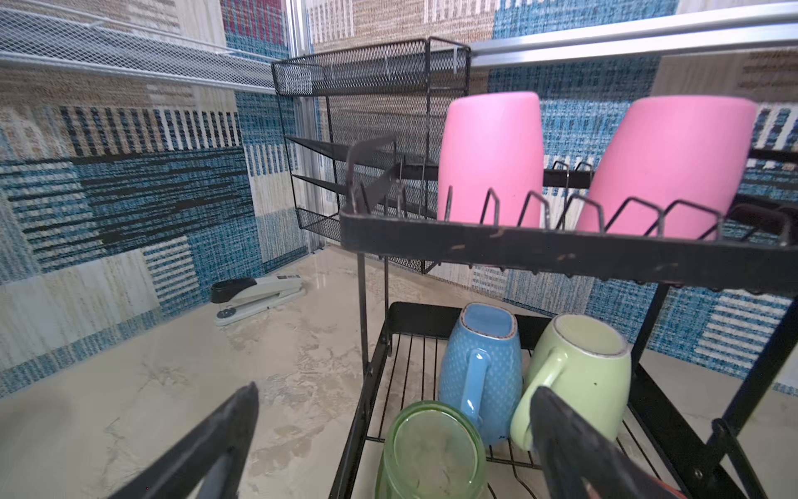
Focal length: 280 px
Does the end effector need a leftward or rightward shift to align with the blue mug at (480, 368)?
Right.
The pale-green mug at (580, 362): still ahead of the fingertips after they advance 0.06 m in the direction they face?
Yes.
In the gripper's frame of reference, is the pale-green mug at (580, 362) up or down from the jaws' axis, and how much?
0.095 m down.
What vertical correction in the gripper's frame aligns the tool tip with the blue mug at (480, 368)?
0.102 m down.
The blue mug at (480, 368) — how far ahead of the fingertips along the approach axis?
0.106 m.
